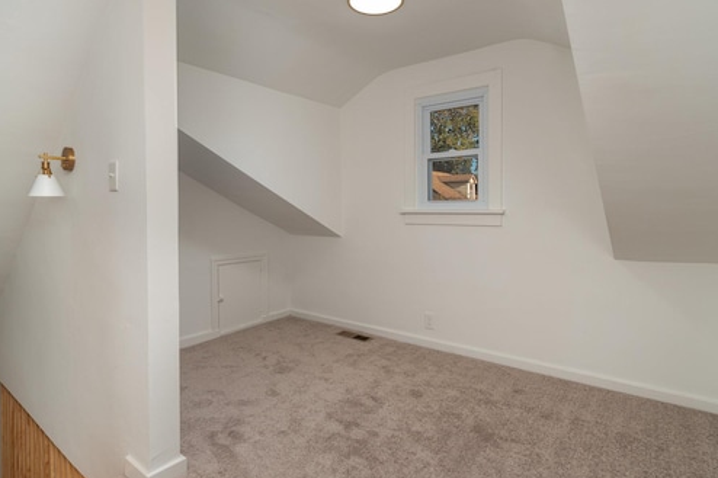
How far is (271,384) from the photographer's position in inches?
105

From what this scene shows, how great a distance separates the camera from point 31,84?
1.80 meters

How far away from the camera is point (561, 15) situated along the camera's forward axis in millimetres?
2071

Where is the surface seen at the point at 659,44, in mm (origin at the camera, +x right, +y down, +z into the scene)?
(959, -627, 1326)

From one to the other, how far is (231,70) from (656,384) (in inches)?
124

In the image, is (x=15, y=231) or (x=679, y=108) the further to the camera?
(x=15, y=231)

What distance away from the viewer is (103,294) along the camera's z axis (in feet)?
6.02

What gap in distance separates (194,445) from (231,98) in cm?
204

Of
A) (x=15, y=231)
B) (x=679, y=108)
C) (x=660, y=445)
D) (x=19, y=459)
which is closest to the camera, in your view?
(x=679, y=108)

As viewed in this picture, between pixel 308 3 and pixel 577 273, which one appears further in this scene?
pixel 577 273

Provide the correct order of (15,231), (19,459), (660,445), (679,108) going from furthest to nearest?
(19,459) > (15,231) > (660,445) > (679,108)

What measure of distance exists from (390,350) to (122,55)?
2537 millimetres

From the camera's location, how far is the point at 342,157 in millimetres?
3606

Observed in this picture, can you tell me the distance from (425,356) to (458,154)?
1.49 meters

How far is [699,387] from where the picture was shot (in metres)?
2.36

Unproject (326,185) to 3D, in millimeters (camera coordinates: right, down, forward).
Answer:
(-279, -461, 3485)

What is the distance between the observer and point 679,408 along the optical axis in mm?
2369

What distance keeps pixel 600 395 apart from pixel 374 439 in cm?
139

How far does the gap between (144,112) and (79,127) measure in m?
0.65

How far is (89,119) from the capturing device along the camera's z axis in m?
1.85

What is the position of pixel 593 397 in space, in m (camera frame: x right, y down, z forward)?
(1.33, 0.89, 2.48)

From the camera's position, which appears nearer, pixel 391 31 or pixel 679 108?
pixel 679 108

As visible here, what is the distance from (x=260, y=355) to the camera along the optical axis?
314 cm
